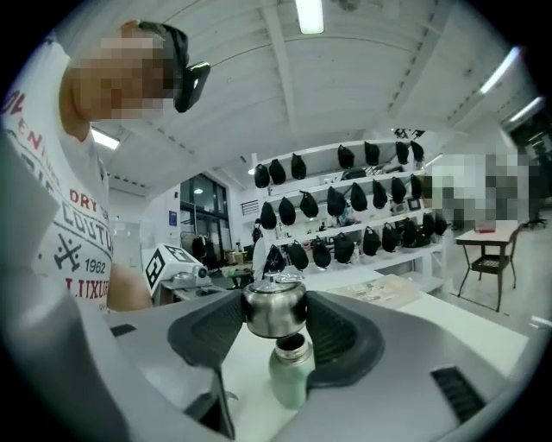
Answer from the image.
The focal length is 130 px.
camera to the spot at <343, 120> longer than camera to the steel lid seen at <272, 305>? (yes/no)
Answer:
Yes.
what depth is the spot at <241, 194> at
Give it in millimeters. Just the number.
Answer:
7341
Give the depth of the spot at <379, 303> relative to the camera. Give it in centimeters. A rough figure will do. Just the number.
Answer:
26
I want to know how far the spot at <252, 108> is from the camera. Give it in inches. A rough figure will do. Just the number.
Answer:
58
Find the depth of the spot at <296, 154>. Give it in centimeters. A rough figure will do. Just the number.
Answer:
120
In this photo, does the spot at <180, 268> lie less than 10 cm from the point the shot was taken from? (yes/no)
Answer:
No.
